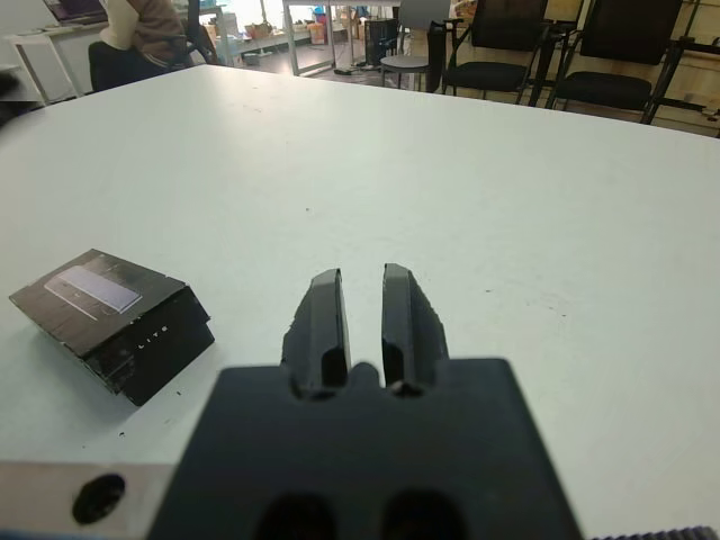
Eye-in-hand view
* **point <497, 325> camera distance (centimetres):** 19.8
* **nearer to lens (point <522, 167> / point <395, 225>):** point <395, 225>
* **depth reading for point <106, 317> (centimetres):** 15.3
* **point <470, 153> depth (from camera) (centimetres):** 37.9
